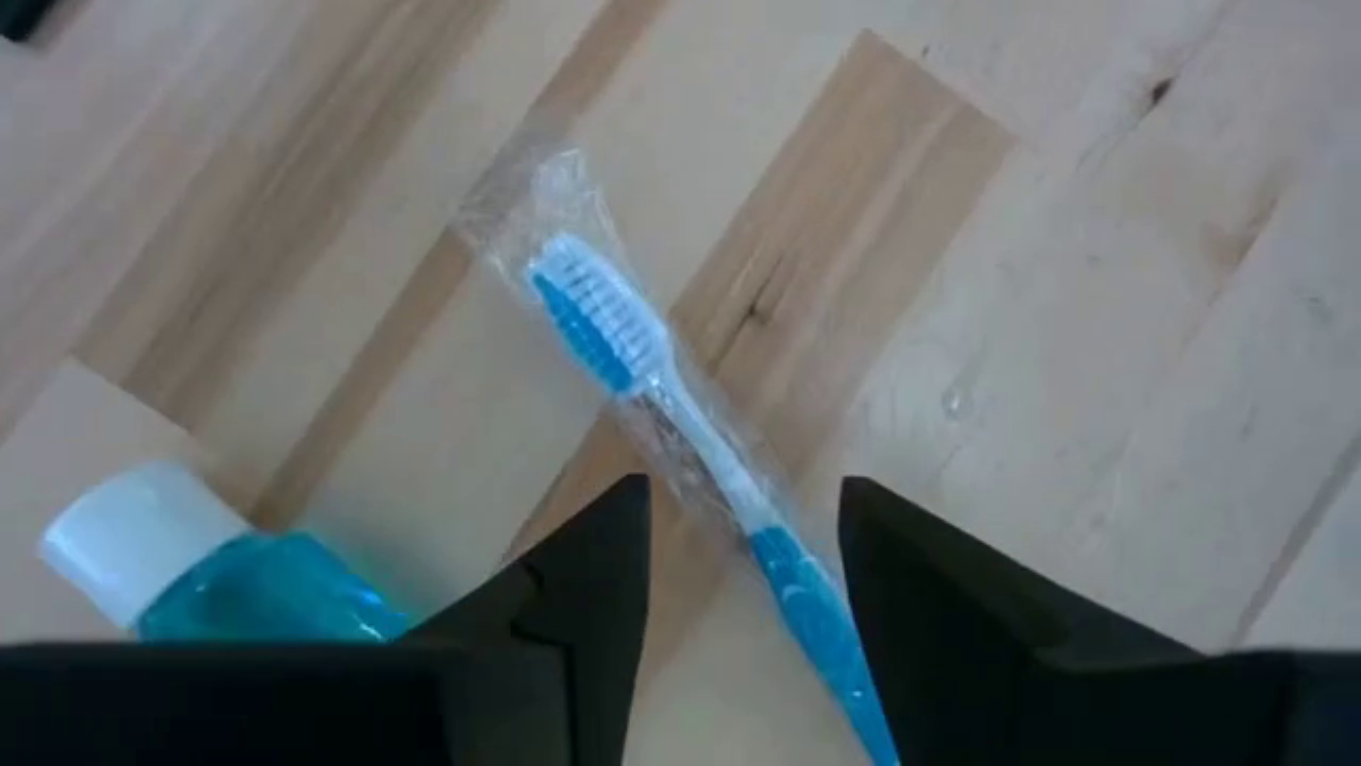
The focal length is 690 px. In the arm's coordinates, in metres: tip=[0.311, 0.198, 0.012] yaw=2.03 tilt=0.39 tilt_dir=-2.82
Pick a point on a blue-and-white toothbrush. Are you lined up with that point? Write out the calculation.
Blue-and-white toothbrush: pixel (685, 422)
Where the gripper would land: (731, 487)
Error right in the image ≈ -0.009 m
Error up in the image ≈ 0.012 m
Image right, in the arm's axes = (cos(yaw), sin(yaw)) = (cos(2.03), sin(2.03)) = (-0.443, 0.896)
Image up, in the arm's axes = (-sin(yaw), cos(yaw)) = (-0.896, -0.443)
Move = error right × image right + error up × image up = -0.009 × (-0.443, 0.896) + 0.012 × (-0.896, -0.443) = (-0.007, -0.013) m
Goal = tip + move = (0.311, 0.198) + (-0.007, -0.013) = (0.304, 0.185) m
Distance to move = √((-0.007)² + (-0.013)²) = 0.015 m
Lined up (within 0.02 m)? 0.015 < 0.02, so yes
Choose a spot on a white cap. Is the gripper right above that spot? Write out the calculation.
White cap: pixel (141, 541)
Where the gripper would land: (731, 487)
Error right in the image ≈ -0.094 m
Error up in the image ≈ -0.006 m
Image right, in the arm's axes = (cos(yaw), sin(yaw)) = (cos(2.03), sin(2.03)) = (-0.443, 0.896)
Image up, in the arm's axes = (-sin(yaw), cos(yaw)) = (-0.896, -0.443)
Move = error right × image right + error up × image up = -0.094 × (-0.443, 0.896) + (-0.006) × (-0.896, -0.443) = (0.047, -0.082) m
Goal = tip + move = (0.311, 0.198) + (0.047, -0.082) = (0.358, 0.116) m
Distance to move = √(0.047² + (-0.082)²) = 0.095 m
Lined up (within 0.02 m)? 0.095 ≥ 0.02, so no
